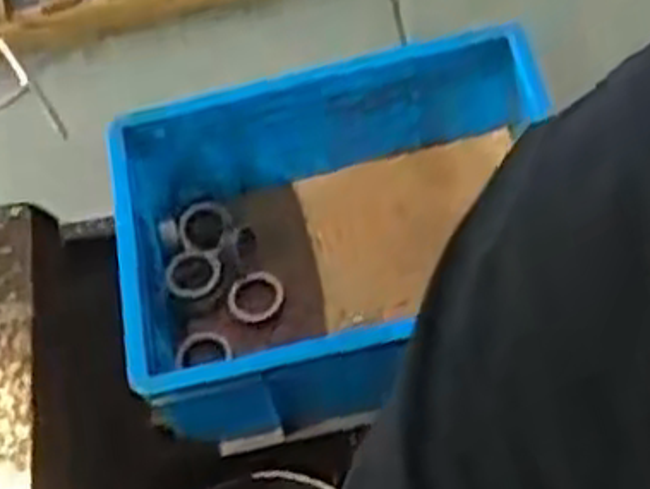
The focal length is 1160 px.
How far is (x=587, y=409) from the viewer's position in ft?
0.821

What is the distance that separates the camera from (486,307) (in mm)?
270

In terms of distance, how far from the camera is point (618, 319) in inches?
9.79

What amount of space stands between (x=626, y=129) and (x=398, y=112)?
65.1 centimetres

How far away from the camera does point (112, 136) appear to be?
0.899 meters

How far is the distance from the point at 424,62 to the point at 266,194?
0.586ft

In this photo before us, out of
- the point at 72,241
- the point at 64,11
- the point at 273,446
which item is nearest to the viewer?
the point at 273,446

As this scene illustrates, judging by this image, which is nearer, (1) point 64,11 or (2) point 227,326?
(2) point 227,326

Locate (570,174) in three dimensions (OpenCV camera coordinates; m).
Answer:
(0.058, -0.016, 0.272)

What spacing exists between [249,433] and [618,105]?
60.6 cm

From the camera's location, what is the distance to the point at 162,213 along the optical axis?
926mm

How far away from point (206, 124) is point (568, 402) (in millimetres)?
693

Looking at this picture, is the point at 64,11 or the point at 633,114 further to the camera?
the point at 64,11

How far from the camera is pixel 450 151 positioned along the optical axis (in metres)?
0.932

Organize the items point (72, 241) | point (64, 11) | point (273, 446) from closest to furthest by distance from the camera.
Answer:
1. point (273, 446)
2. point (72, 241)
3. point (64, 11)

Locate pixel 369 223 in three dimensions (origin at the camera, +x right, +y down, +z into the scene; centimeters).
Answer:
(3.5, -1.6, 91.2)

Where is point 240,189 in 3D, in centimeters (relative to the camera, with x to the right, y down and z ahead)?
(-6.9, -4.5, 95.0)

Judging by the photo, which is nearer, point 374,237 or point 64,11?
point 374,237

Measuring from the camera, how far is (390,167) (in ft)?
3.075

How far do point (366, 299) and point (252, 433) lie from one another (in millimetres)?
138

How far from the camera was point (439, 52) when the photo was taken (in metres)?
0.868

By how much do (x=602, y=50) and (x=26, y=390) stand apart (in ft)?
4.973

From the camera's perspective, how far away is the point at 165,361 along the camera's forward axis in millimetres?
890
